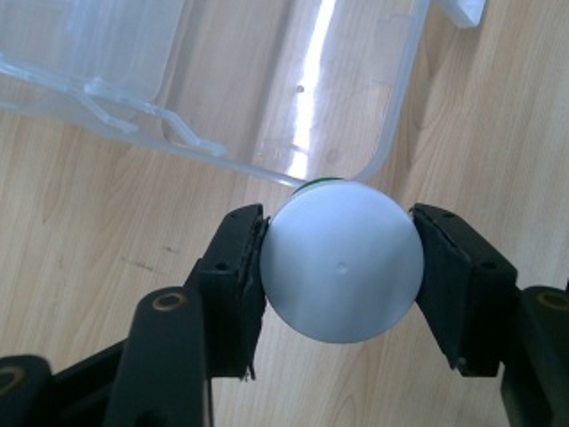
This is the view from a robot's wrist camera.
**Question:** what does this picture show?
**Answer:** It shows a black gripper holding something with a round white top beside a clear plastic container on a wood-grain surface.

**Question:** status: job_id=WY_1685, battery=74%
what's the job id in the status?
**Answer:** WY_1685

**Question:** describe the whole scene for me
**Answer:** A black two-fingered gripper is holding an object with a round white top, seen from above. Next to it is a clear plastic container with a shiny reflection on it. Everything is over a light wood-grain surface.

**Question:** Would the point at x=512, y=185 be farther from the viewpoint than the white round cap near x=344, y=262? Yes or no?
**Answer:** yes

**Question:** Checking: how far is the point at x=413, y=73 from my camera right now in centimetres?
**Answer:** 28.7 cm

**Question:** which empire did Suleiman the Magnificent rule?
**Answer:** He ruled the Ottoman Empire.

